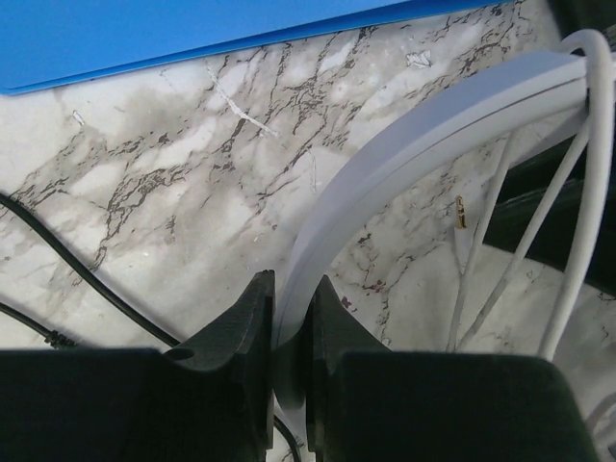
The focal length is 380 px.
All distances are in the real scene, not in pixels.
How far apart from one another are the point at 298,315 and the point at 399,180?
0.045m

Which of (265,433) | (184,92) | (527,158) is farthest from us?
(527,158)

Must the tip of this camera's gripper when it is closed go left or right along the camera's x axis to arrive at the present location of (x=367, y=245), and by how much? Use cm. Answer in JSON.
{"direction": "right", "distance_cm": 3.2}

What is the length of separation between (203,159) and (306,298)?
91mm

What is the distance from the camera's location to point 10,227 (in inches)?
6.07

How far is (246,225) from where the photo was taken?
166 millimetres

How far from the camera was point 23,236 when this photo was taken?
155 millimetres

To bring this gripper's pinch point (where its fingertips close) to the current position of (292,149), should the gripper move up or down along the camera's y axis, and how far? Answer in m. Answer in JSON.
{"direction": "up", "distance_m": 0.056}

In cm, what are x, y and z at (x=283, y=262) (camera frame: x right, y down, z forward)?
(-1.2, 1.2, 16.9)

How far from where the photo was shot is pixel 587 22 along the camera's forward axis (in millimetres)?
162

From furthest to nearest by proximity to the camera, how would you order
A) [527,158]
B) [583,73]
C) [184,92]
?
[527,158], [184,92], [583,73]

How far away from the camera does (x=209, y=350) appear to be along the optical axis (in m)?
0.075

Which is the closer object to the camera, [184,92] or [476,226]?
[184,92]

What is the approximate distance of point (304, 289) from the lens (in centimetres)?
9.7

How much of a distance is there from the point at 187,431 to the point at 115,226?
13.1 centimetres

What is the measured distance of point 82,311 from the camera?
0.529ft

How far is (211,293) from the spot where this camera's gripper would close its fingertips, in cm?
4.2

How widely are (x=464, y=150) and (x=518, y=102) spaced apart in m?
0.013

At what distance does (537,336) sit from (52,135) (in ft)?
0.793

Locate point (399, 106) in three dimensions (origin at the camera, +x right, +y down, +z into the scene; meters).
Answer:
(0.040, -0.058, 0.169)

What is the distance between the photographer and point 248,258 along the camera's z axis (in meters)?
0.168

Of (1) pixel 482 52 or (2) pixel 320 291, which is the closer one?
(2) pixel 320 291

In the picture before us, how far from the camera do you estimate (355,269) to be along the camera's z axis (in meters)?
0.174

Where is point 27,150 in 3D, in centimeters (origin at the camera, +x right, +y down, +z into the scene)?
(-11.6, -3.5, 15.2)

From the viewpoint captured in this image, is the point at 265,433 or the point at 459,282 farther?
the point at 459,282

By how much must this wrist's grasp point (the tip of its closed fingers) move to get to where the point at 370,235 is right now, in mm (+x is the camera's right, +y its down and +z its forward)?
(34, -19, 24)

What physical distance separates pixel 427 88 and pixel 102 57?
13.7 cm
